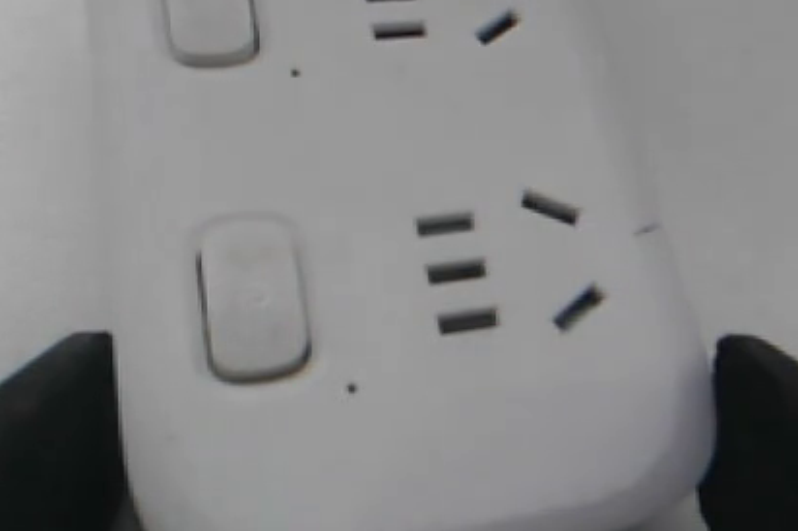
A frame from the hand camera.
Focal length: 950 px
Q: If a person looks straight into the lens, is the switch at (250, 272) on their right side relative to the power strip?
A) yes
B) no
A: A
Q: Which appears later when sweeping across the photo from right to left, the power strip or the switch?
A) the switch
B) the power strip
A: A
